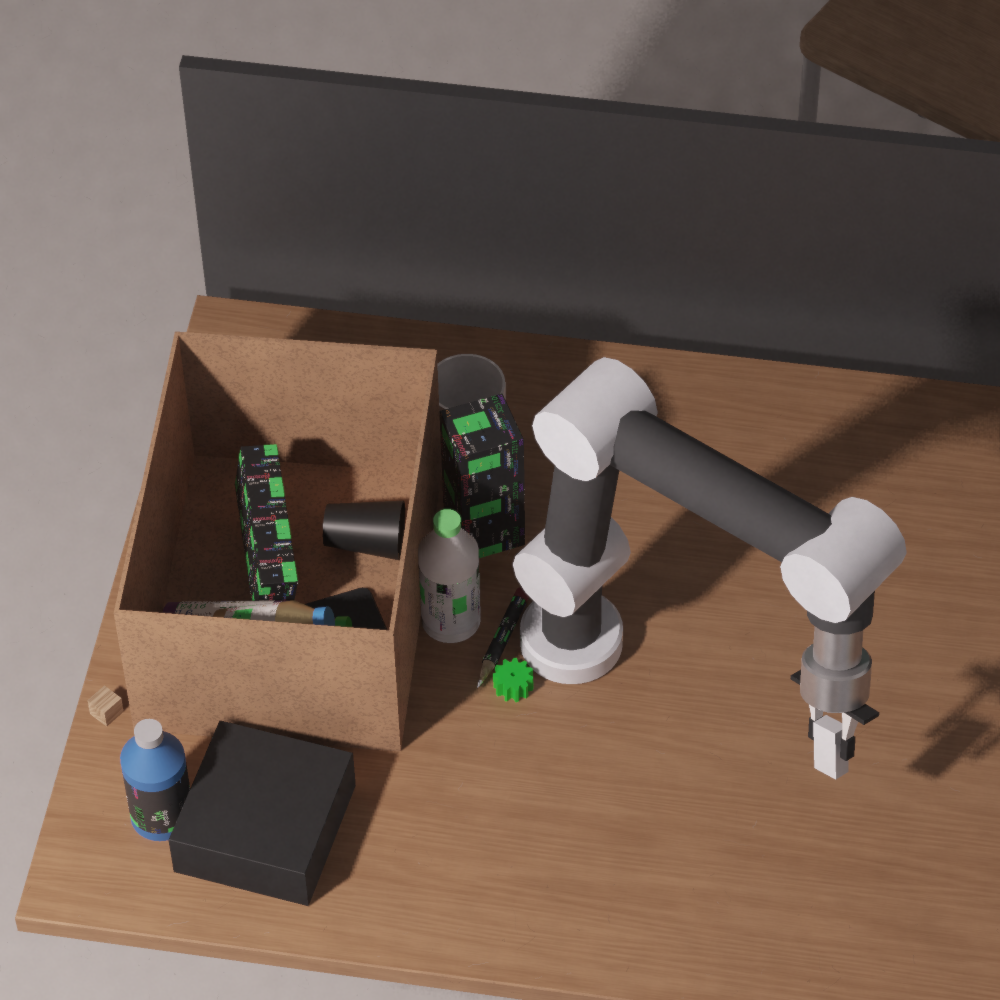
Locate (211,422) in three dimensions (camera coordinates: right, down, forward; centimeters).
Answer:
(-33.8, -9.1, 398.1)

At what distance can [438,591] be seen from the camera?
3.788m

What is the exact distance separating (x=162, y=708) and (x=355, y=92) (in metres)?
0.768

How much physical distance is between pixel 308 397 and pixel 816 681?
0.747m

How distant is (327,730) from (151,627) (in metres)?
0.247

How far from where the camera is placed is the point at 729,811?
3.715m

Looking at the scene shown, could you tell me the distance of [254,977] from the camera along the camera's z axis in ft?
14.956

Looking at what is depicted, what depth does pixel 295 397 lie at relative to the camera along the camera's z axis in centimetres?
392.9

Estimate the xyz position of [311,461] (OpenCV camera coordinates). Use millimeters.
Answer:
(-223, -46, 4019)

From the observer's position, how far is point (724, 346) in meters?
4.218

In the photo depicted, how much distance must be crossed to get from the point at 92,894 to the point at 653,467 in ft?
2.540

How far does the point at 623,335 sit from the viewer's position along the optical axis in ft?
13.888

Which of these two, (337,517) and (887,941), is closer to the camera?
(887,941)

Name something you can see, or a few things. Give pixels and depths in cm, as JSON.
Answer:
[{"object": "block", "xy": [828, 747], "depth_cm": 359.4}, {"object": "box", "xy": [484, 472], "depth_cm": 381.6}]

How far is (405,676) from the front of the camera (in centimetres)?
376.1

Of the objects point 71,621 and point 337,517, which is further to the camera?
point 71,621

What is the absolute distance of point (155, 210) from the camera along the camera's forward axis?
17.839 ft
